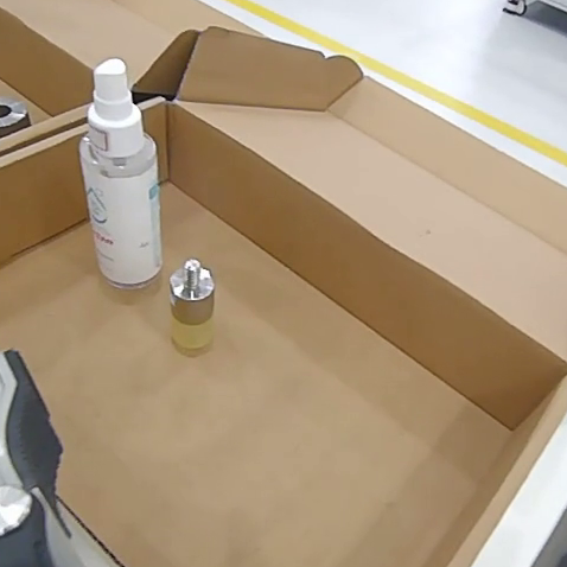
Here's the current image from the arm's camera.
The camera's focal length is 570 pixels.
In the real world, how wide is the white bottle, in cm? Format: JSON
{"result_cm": 3.8}

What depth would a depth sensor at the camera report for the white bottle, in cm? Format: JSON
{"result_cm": 29.9}

